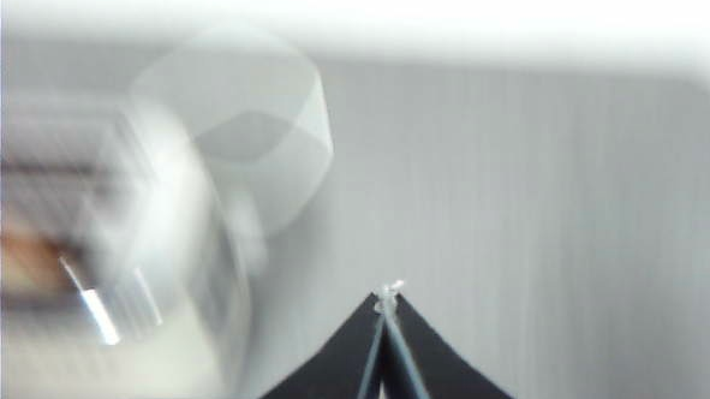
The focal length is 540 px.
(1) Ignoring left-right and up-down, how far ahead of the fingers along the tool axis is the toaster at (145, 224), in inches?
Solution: ~8.3 in
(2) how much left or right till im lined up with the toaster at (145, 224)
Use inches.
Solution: Left by 6.3 in
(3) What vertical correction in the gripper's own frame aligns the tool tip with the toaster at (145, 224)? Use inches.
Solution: Down by 2.8 in
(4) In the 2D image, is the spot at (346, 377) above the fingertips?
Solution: No
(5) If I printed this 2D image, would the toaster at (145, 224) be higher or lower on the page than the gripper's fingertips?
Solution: Higher
